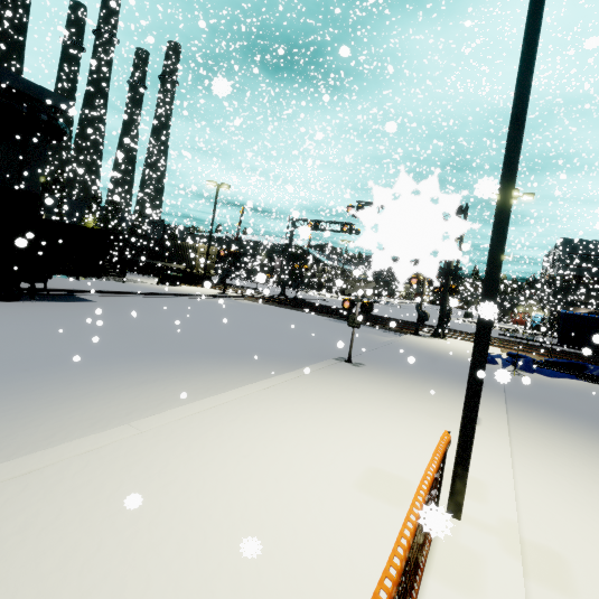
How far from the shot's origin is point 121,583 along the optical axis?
10.1ft

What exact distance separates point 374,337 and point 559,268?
162 feet

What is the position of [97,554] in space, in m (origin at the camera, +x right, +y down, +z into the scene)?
(-1.73, 2.20, 3.35)

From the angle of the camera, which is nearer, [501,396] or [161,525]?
[161,525]

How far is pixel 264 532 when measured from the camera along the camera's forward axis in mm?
3853

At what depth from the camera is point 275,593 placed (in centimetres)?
315

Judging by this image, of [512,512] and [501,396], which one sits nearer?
[512,512]

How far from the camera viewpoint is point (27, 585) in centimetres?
300

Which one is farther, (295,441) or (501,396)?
(501,396)

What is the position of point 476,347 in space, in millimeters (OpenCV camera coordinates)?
(2203, 589, 4357)

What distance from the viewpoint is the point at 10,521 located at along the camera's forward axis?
359cm

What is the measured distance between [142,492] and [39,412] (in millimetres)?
3327

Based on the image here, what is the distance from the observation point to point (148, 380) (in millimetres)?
8592

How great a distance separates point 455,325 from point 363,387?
31322mm

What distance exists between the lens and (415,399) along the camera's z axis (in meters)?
9.20

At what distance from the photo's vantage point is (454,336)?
2582cm

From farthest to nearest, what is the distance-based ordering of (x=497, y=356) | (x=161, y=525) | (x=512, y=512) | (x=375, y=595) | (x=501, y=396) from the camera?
(x=497, y=356) > (x=501, y=396) > (x=512, y=512) > (x=161, y=525) > (x=375, y=595)

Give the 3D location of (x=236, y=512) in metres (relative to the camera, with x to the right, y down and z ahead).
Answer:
(-0.66, 2.30, 4.08)

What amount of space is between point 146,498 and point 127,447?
46.5 inches

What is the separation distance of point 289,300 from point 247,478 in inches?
1232

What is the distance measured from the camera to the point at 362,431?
263 inches

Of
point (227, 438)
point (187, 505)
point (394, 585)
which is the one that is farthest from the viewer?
point (227, 438)

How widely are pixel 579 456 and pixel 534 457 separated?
1293 mm
